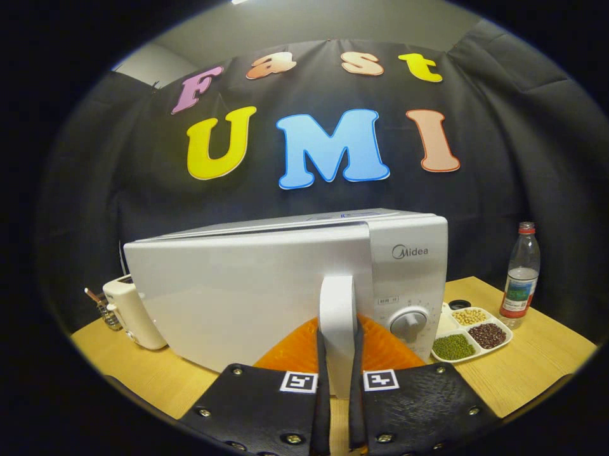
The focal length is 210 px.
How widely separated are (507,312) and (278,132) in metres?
0.824

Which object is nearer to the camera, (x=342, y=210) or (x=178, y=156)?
(x=342, y=210)

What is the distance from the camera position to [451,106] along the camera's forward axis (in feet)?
1.740

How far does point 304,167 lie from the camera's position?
627mm

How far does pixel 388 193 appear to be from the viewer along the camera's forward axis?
1.927 feet

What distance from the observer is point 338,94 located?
0.608 meters

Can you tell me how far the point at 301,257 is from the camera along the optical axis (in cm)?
13.9

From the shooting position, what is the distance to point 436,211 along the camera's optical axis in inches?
22.09

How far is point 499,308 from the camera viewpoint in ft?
0.732

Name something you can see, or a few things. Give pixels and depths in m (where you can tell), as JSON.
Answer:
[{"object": "wooden worktop", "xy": [530, 361]}, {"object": "round dial", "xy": [408, 323]}, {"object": "microwave", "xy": [283, 285], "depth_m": 0.143}, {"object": "white divided tray", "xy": [471, 337], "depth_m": 0.186}]

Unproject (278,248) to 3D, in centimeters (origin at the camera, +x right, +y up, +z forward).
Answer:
(-1.8, -1.6, 14.2)

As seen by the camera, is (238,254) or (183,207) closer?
(238,254)

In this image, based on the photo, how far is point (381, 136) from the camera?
58.6 cm

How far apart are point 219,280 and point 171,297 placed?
0.082 m

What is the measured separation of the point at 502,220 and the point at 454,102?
0.579 m

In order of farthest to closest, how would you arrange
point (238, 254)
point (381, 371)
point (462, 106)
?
point (462, 106), point (238, 254), point (381, 371)

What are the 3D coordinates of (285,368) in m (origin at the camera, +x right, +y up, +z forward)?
(-0.013, -0.073, 0.075)

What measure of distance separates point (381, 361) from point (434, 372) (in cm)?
2.8
